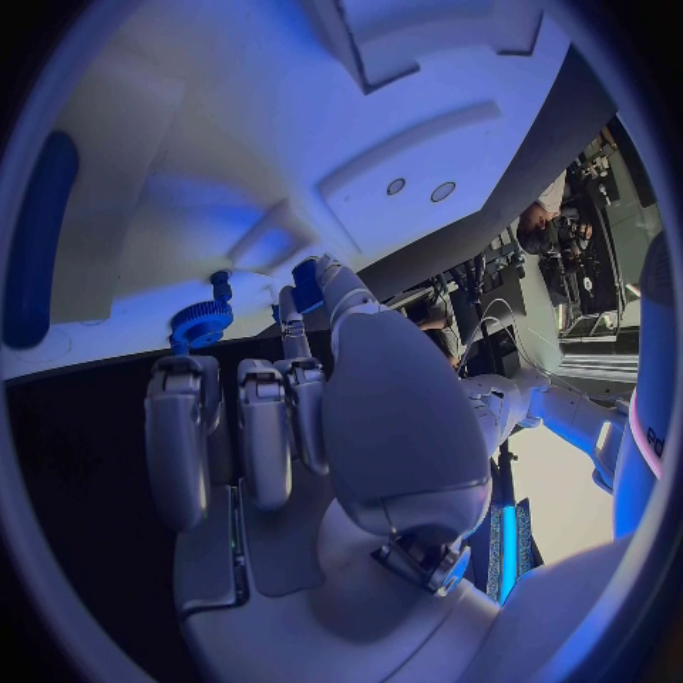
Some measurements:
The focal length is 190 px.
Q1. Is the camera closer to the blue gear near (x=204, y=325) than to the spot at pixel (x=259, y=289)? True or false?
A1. true

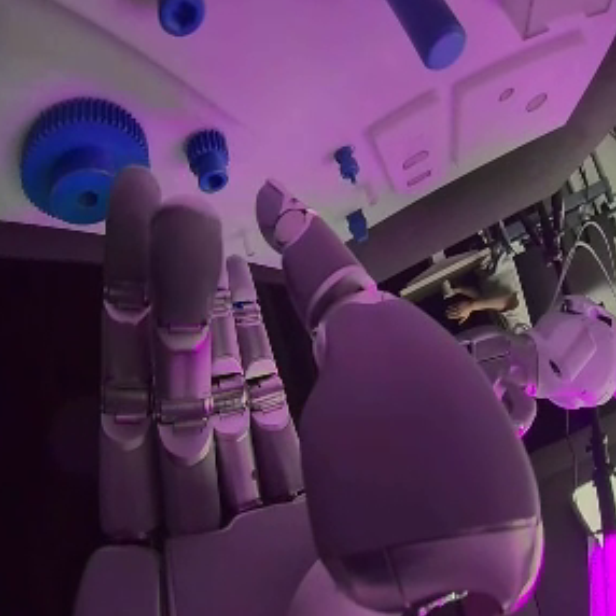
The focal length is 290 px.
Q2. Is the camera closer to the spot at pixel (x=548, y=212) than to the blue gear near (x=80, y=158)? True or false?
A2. false

